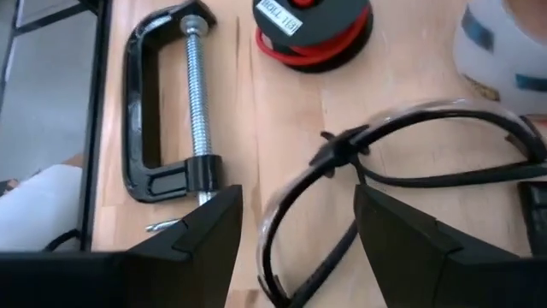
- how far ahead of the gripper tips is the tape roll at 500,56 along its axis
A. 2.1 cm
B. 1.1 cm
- A. 2.1 cm
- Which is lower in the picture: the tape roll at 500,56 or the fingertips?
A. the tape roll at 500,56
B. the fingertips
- B. the fingertips
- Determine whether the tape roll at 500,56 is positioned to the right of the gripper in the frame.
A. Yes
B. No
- A. Yes
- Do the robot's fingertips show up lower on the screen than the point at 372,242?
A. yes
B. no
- B. no
